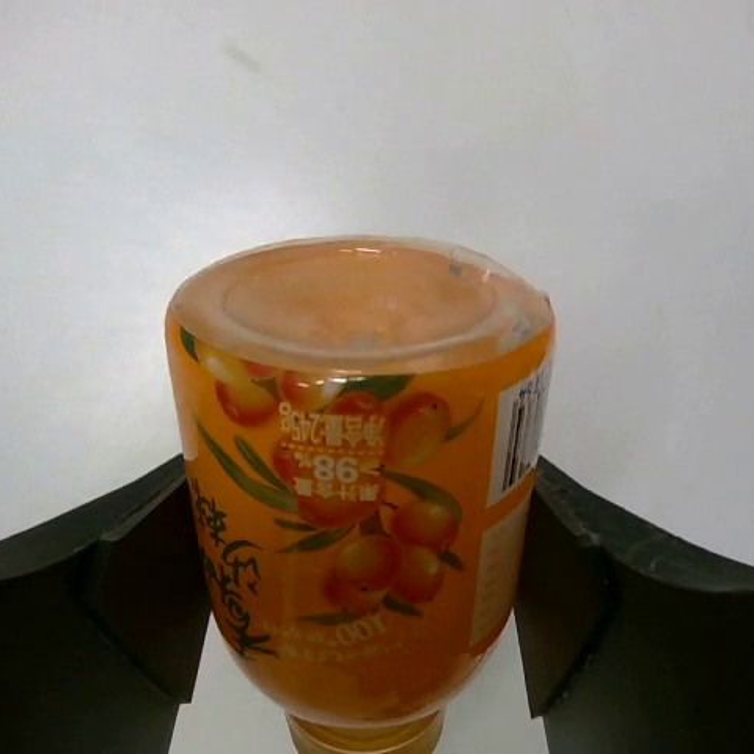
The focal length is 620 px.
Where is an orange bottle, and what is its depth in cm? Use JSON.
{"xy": [362, 377], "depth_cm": 7.7}
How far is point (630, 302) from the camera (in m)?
0.30
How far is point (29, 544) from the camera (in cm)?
8.3
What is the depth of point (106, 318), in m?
0.28
